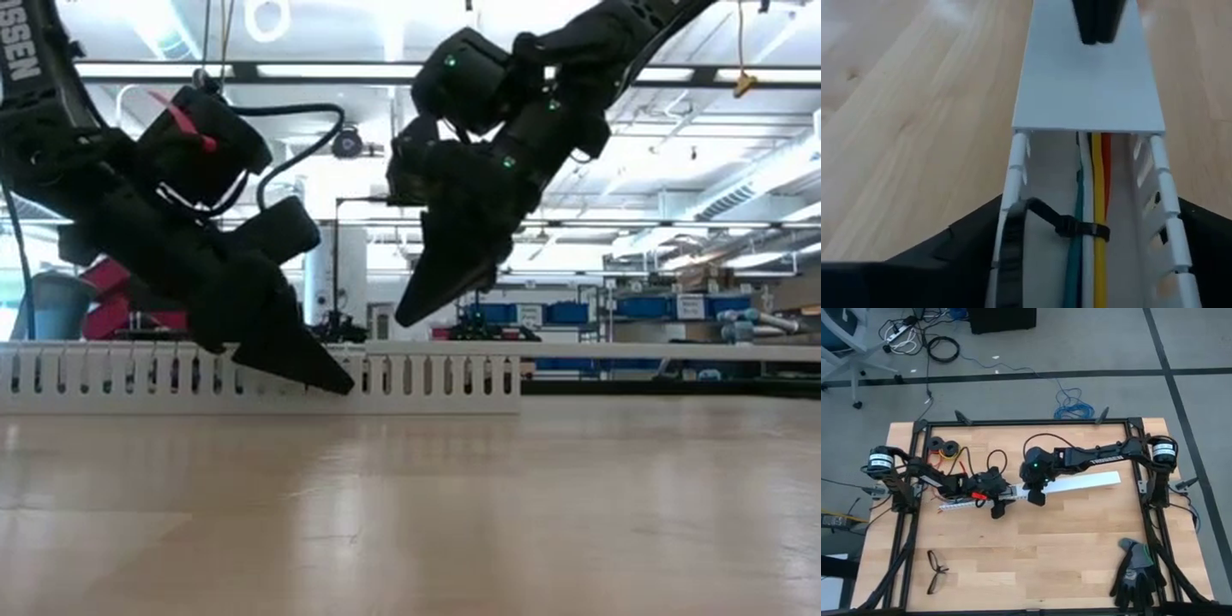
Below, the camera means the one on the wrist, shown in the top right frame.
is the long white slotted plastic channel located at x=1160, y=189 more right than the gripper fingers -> Yep.
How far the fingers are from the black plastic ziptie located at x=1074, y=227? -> About 10 millimeters.
